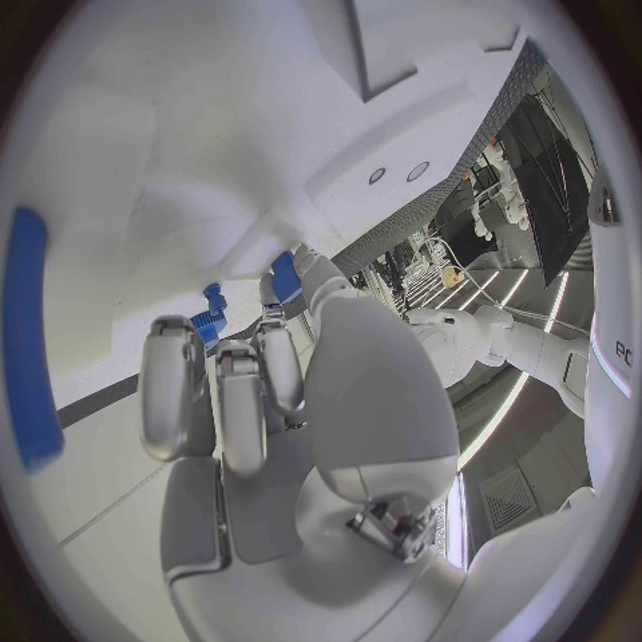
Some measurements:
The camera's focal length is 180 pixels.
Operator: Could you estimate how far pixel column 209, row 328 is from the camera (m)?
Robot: 0.155 meters
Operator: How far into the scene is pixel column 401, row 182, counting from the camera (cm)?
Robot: 13.0 centimeters
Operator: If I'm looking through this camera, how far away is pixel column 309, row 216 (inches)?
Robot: 4.6 inches
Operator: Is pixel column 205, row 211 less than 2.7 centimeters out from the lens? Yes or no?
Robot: no
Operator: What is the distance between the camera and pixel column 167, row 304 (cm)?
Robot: 9.8 centimeters
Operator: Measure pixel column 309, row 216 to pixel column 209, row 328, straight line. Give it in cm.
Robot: 12.2 centimeters
